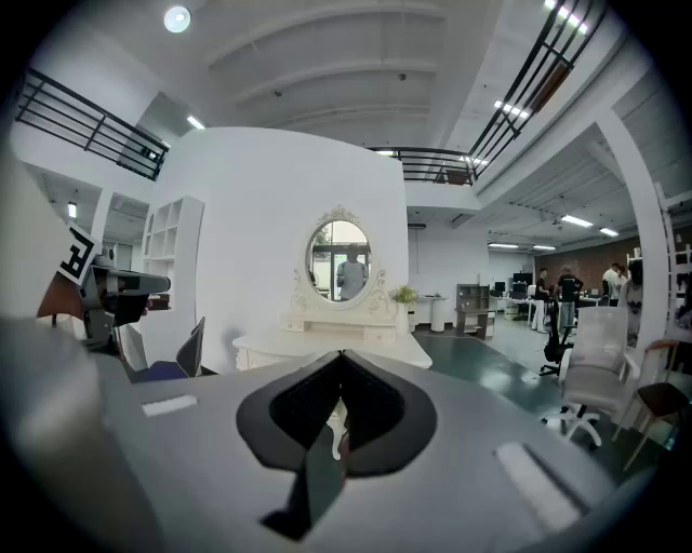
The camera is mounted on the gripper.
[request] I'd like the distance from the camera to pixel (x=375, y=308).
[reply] 1.17 m
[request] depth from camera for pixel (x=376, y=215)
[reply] 1.22 m
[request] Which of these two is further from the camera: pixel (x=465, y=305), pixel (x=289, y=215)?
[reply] pixel (x=465, y=305)
